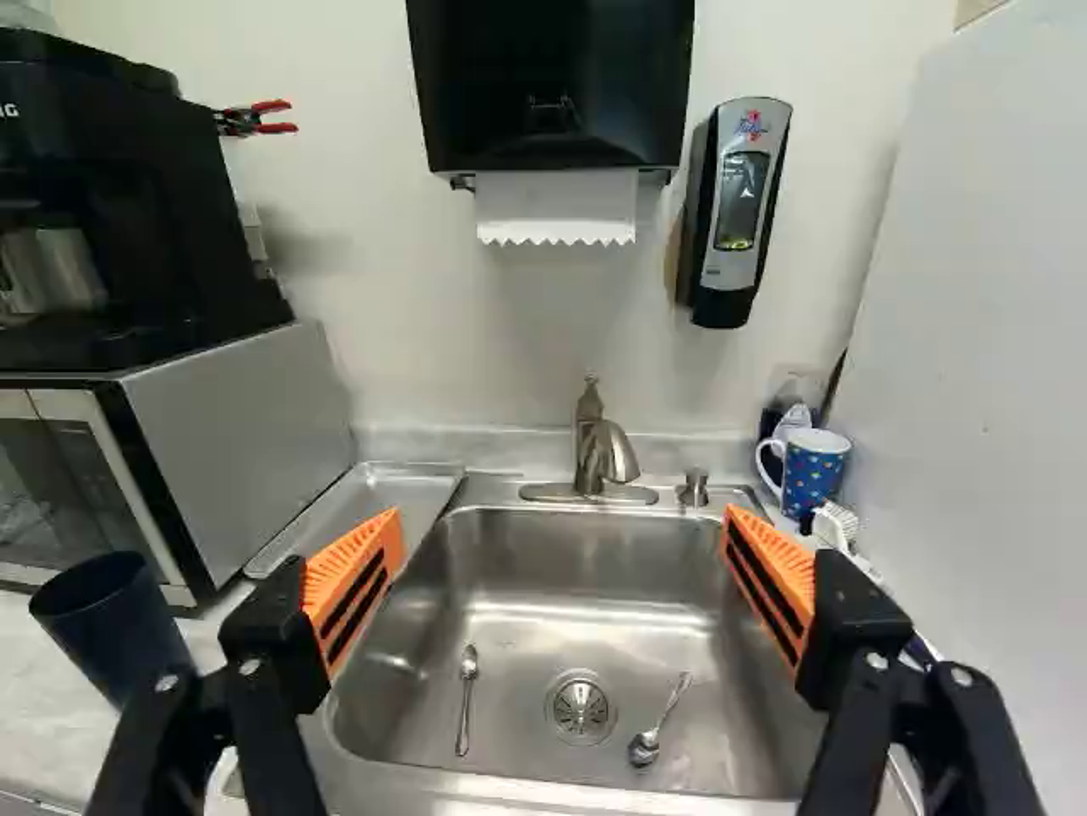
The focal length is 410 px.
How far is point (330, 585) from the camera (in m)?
0.13
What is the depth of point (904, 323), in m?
0.54
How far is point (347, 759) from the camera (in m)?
0.38
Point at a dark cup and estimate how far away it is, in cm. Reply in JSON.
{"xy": [104, 611], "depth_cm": 34.4}
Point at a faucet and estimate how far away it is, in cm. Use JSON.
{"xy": [613, 451], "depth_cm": 52.2}
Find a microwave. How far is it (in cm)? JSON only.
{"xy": [182, 459], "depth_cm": 47.9}
